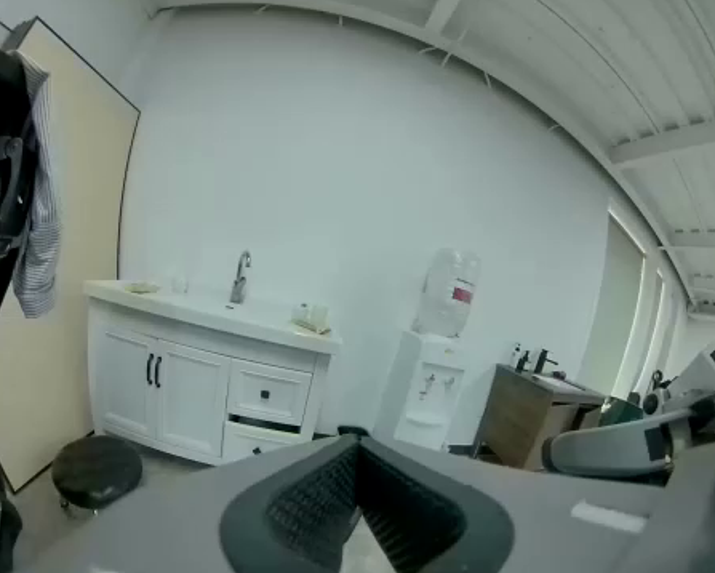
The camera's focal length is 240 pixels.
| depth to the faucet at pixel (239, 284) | 107.7 cm. |
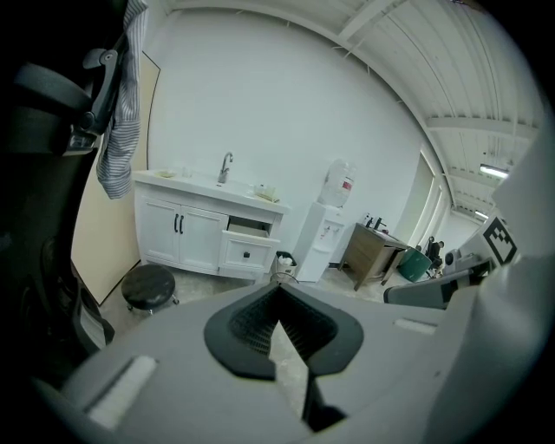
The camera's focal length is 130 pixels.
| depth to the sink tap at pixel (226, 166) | 98.0 cm. |
